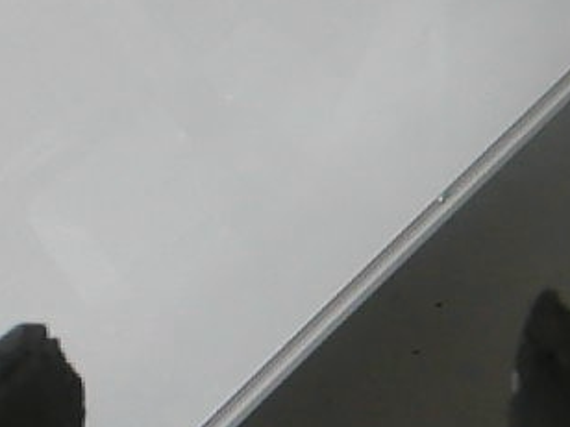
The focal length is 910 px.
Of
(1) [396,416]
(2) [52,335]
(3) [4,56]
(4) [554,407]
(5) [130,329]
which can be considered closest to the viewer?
(4) [554,407]

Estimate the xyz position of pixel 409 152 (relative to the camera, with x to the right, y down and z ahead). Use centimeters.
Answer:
(6.5, -3.2, 46.8)

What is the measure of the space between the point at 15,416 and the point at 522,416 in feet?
0.198

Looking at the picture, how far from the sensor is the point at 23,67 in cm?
34.1

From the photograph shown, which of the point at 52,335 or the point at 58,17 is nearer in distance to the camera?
the point at 58,17

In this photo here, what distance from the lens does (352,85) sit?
0.428 meters

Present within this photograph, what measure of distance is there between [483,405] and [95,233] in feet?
2.776

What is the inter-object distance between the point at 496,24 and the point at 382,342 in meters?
0.759

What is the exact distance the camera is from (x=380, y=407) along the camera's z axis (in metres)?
1.146

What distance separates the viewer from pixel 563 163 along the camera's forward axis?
1.227 meters

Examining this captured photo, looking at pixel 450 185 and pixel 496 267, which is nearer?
pixel 450 185

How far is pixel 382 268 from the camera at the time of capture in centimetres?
48.9

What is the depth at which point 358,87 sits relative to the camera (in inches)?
16.95

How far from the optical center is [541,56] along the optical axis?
0.490m

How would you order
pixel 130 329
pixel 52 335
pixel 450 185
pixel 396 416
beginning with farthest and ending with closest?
pixel 396 416, pixel 450 185, pixel 130 329, pixel 52 335

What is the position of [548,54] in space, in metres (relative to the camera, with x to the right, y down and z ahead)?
(0.144, -0.087, 0.493)

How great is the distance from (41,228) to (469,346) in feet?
2.857

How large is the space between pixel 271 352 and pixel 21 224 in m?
0.161

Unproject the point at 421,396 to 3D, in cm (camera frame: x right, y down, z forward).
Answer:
(17.1, 23.0, 114.7)

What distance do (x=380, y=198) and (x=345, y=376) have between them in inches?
28.57

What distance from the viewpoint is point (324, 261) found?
46.9 cm

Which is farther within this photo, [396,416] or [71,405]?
[396,416]

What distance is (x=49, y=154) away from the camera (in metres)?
0.361
